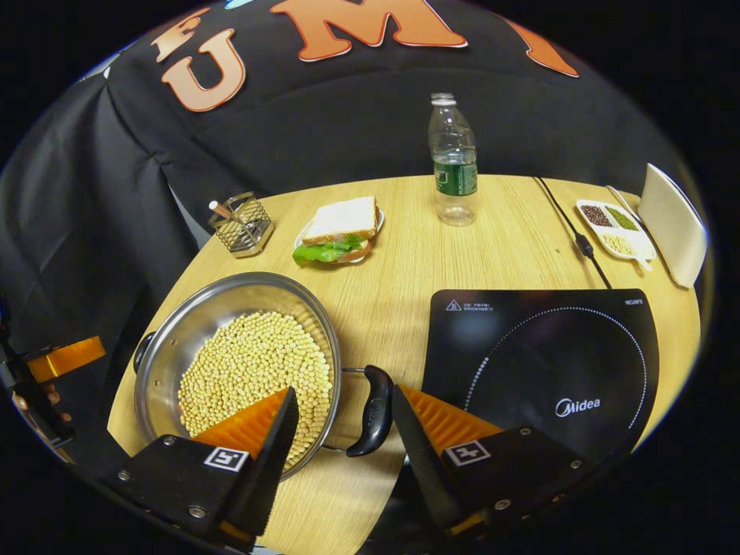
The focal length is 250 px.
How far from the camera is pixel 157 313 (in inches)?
14.71

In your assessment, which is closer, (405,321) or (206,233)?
(405,321)

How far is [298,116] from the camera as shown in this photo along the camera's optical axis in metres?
0.46

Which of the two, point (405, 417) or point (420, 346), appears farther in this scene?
point (420, 346)

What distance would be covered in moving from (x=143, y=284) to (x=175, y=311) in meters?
0.63

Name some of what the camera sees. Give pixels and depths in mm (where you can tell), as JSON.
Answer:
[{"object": "black induction cooktop", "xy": [545, 362]}, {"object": "small divided dish", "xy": [614, 227]}, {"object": "pot", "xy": [206, 308], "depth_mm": 268}, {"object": "table", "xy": [406, 262], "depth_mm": 339}, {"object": "wire holder", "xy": [240, 223]}, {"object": "plate", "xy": [381, 220], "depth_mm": 399}]

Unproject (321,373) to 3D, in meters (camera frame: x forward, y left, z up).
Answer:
(0.223, 0.046, -0.106)

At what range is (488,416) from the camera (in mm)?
139

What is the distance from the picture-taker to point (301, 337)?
25.6cm

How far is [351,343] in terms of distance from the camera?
26.9 cm

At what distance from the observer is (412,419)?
103 millimetres

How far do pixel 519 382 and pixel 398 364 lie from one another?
4.97 inches

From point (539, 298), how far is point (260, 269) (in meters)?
0.41

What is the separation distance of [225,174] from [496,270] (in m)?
0.80

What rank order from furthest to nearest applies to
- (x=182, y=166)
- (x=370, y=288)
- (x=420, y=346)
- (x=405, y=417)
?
1. (x=182, y=166)
2. (x=370, y=288)
3. (x=420, y=346)
4. (x=405, y=417)

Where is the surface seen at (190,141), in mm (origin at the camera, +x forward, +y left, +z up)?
(502, 534, 495)

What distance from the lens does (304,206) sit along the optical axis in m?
0.53

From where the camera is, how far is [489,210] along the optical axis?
37.8 centimetres
